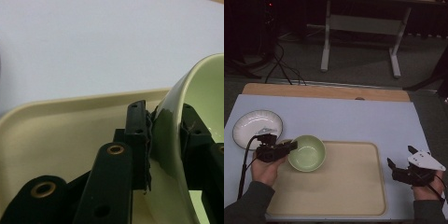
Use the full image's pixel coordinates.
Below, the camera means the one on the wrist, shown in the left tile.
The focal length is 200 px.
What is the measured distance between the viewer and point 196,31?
1.088 feet

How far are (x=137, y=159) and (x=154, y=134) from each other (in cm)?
2.2

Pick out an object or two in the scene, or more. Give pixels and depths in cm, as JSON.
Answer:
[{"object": "mat", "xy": [105, 42], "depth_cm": 23.7}]

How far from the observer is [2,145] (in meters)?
0.145

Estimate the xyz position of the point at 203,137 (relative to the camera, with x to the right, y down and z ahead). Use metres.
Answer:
(0.035, 0.010, 0.073)

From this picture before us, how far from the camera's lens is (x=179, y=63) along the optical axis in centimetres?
26.8

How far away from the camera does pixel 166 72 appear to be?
0.250 metres

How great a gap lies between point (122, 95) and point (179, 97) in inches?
4.02

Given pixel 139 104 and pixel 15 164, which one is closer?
pixel 139 104

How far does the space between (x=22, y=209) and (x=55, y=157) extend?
102 millimetres

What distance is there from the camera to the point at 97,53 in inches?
8.80

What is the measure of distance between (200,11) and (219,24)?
0.049 m

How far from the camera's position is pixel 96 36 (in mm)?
237

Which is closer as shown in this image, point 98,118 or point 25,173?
point 25,173

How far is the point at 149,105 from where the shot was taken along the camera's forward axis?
0.677 feet

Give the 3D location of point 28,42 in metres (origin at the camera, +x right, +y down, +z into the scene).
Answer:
(-0.077, -0.065, 0.200)

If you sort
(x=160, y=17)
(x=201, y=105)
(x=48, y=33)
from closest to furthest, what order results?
(x=201, y=105) → (x=48, y=33) → (x=160, y=17)

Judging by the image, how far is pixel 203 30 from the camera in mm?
344
